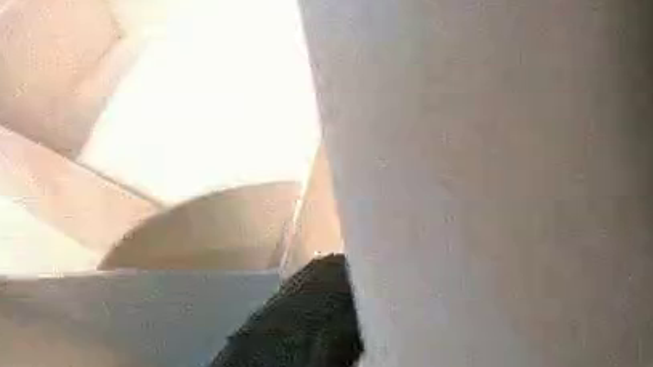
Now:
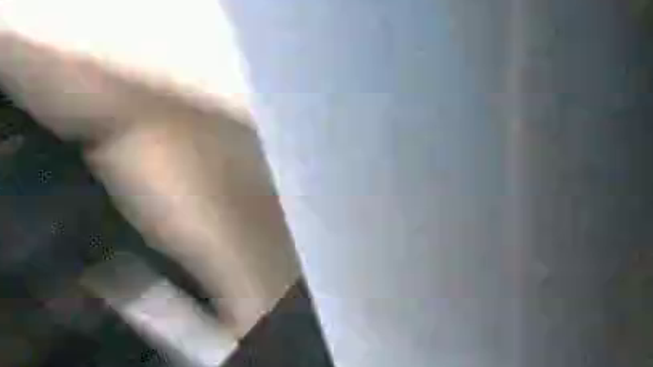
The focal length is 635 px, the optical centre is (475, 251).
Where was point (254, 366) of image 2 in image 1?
on the gripper
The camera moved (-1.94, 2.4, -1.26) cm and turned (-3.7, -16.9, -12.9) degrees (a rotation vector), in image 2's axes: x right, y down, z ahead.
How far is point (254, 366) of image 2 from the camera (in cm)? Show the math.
Match in image 1: it moves with the camera, so can't triangulate
Estimated depth: about 8.1 cm
